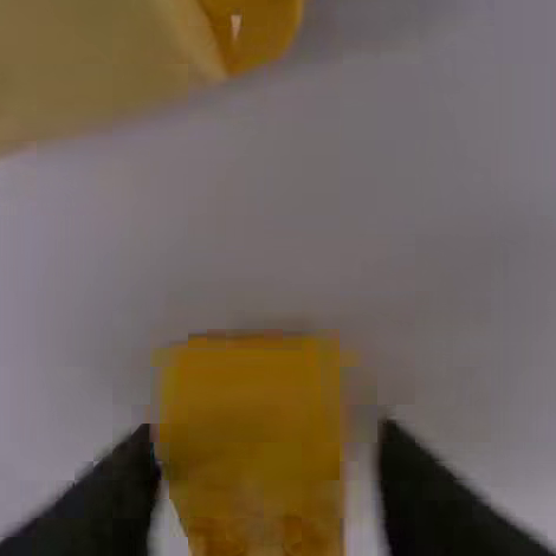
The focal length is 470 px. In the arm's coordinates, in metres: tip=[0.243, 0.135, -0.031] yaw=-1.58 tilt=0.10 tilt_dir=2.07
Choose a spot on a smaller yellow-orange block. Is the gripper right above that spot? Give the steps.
Smaller yellow-orange block: at (254, 407)
Going straight down, the gripper lands at: (268, 447)
Error right in the image ≈ -0.001 m
Error up in the image ≈ 0.023 m
Image right, in the arm's axes = (cos(yaw), sin(yaw)) = (cos(-1.58), sin(-1.58)) = (-0.009, -1.000)
Image up, in the arm's axes = (-sin(yaw), cos(yaw)) = (1.000, -0.009)
Move = error right · image right + error up · image up = -0.001 · (-0.009, -1.000) + 0.023 · (1.000, -0.009) = (0.023, 0.001) m
New position = tip + move = (0.243, 0.135) + (0.023, 0.001) = (0.266, 0.136) m
Length of the move = √(0.023² + 0.001²) = 0.023 m
Lined up (within 0.02 m)? 0.023 ≥ 0.02, so no
